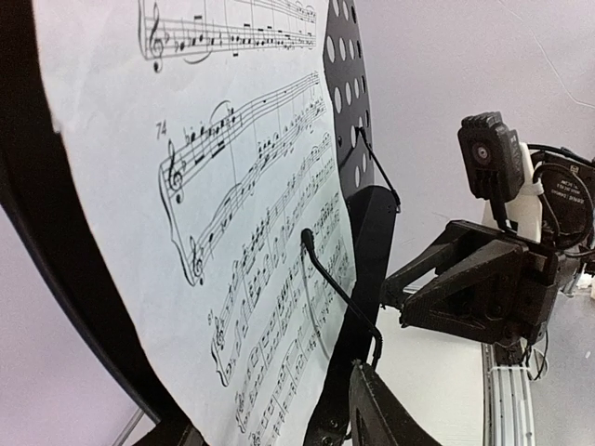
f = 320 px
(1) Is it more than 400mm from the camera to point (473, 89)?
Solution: yes
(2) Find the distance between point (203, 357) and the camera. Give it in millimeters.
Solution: 77mm
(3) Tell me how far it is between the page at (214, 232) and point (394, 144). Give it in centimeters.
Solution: 69.0cm
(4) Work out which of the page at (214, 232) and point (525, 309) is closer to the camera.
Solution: the page at (214, 232)
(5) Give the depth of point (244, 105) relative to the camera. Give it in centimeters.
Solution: 9.7cm
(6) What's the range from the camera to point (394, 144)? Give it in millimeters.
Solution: 696mm
